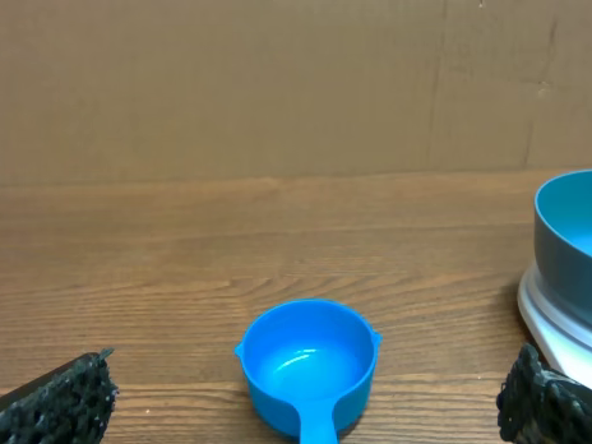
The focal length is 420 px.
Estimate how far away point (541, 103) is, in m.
0.566
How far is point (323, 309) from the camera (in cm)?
29.8
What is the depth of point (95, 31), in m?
0.514
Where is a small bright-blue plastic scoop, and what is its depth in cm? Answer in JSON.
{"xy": [306, 350], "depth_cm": 30.7}
